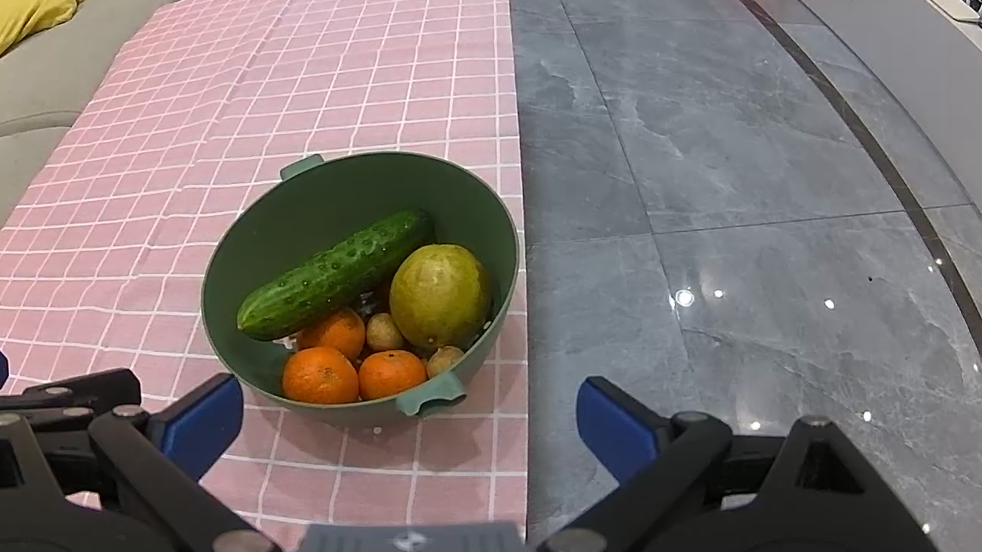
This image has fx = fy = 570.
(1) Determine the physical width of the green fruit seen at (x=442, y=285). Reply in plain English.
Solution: For the green fruit seen at (x=442, y=285), the width is 6.2cm.
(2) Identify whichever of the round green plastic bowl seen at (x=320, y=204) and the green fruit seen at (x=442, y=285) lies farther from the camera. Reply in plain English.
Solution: Of the round green plastic bowl seen at (x=320, y=204) and the green fruit seen at (x=442, y=285), the camera is farther from the round green plastic bowl.
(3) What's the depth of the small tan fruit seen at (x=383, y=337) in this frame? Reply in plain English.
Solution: Along the camera's viewing axis, the small tan fruit seen at (x=383, y=337) is 36.5cm out.
